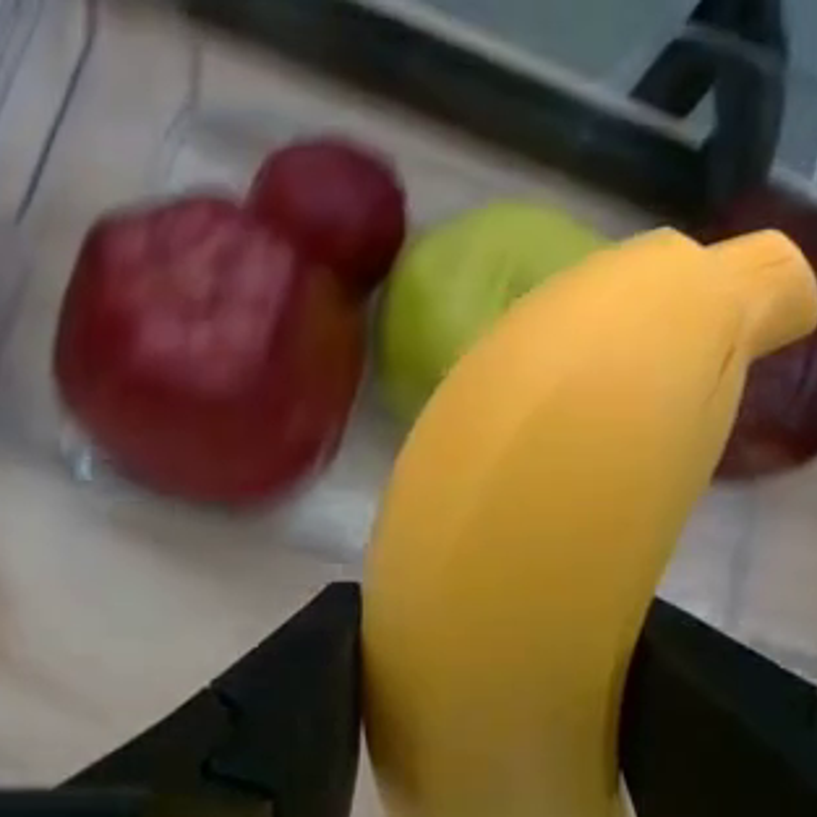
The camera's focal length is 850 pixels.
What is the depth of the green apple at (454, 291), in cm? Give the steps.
Physical size ≈ 6.1 cm
Edge pixels: (380, 360), (547, 206)
Size in the image = √((547 - 380)² + (360 - 206)²) = 227 px
Depth = focal length · physical size / size in the image = 850 · 6.1 / 227 = 22.8 cm
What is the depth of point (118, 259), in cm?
17.8
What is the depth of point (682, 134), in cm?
30.9
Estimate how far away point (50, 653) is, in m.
0.237
